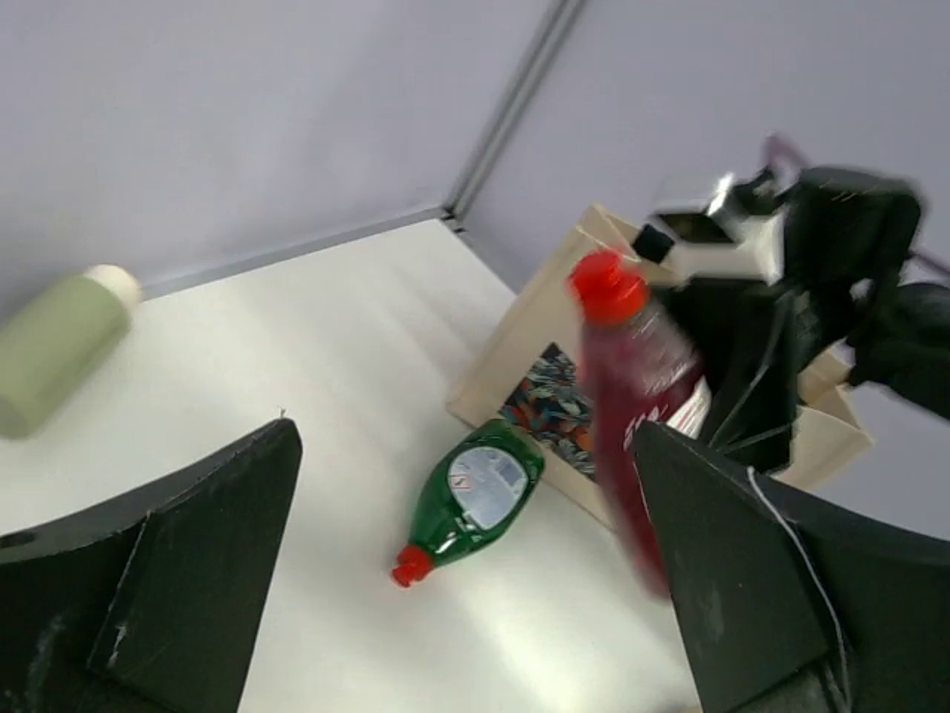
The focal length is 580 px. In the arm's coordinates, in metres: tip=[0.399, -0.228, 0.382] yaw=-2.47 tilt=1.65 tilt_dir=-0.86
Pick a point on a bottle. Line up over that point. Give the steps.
Bottle: pixel (480, 486)
Where the gripper would land: below the picture
Offset right in the picture ≈ 0.159 m
Offset up in the picture ≈ 0.218 m
Picture right, in the arm's axes = (cos(yaw), sin(yaw)) = (cos(-2.47), sin(-2.47)) = (-0.783, -0.622)
Picture up, in the arm's axes = (-sin(yaw), cos(yaw)) = (0.622, -0.783)
Move = offset right × picture right + offset up × picture up = 0.159 × (-0.783, -0.622) + 0.218 × (0.622, -0.783) = (0.011, -0.270) m
New position = tip + move = (0.399, -0.228) + (0.011, -0.270) = (0.410, -0.498) m
Distance to move = √(0.011² + (-0.270)²) = 0.270 m
Already lined up (within 0.02 m)? 0.270 ≥ 0.02, so no
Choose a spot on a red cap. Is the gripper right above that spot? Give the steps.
Red cap: pixel (612, 290)
Where the gripper would land: below the picture
Offset right in the picture ≈ 0.067 m
Offset up in the picture ≈ 0.103 m
Picture right, in the arm's axes = (cos(yaw), sin(yaw)) = (cos(-2.47), sin(-2.47)) = (-0.783, -0.622)
Picture up, in the arm's axes = (-sin(yaw), cos(yaw)) = (0.622, -0.783)
Move = offset right × picture right + offset up × picture up = 0.067 × (-0.783, -0.622) + 0.103 × (0.622, -0.783) = (0.012, -0.122) m
New position = tip + move = (0.399, -0.228) + (0.012, -0.122) = (0.411, -0.350) m
Distance to move = √(0.012² + (-0.122)²) = 0.123 m
Lined up (within 0.02 m)? 0.123 ≥ 0.02, so no
